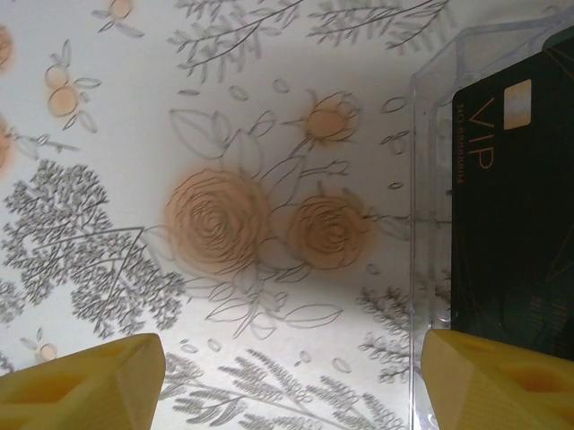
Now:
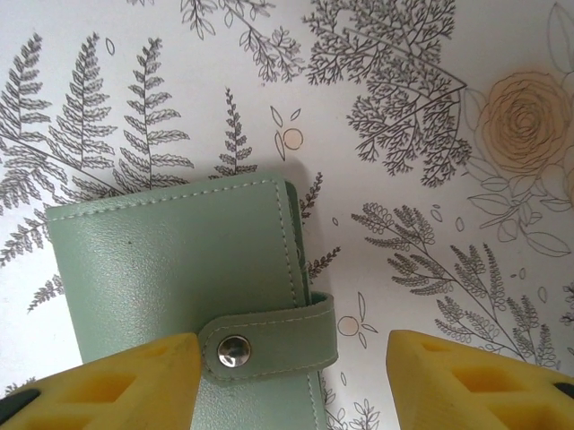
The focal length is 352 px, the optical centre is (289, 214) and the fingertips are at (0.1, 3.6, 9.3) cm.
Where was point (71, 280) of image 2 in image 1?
out of view
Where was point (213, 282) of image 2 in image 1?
out of view
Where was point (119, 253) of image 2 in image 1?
out of view
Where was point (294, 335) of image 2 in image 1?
out of view
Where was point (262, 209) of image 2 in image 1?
out of view
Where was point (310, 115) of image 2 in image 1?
[49, 327]
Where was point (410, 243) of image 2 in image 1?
[182, 384]
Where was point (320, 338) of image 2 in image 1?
out of view
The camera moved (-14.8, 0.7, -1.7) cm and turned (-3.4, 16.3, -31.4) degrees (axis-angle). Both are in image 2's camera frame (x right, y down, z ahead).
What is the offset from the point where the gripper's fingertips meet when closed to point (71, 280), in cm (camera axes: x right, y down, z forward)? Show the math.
Same point in image 1: out of view, so can't triangulate
Estimated depth ≈ 10.4 cm
Right of the camera = (x - centre x) * depth / focal length = (71 - 289) * 10.4 / 352 = -6.4 cm
Down from the camera = (y - centre y) * depth / focal length = (280 - 214) * 10.4 / 352 = 1.9 cm
Offset = (right, down, depth) - fingertips = (-6.4, 1.9, 10.4) - (0.1, 3.6, 9.3) = (-6.5, -1.7, 1.1) cm
Would closing now pinch that exact spot? no
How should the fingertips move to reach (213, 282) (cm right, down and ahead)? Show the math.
Same point in image 1: out of view, so can't triangulate
Estimated depth ≈ 10.6 cm
Right of the camera = (x - centre x) * depth / focal length = (213 - 289) * 10.6 / 352 = -2.3 cm
Down from the camera = (y - centre y) * depth / focal length = (282 - 214) * 10.6 / 352 = 2.0 cm
Offset = (right, down, depth) - fingertips = (-2.3, 2.0, 10.6) - (0.1, 3.6, 9.3) = (-2.4, -1.6, 1.3) cm
Would closing now pinch that exact spot? no
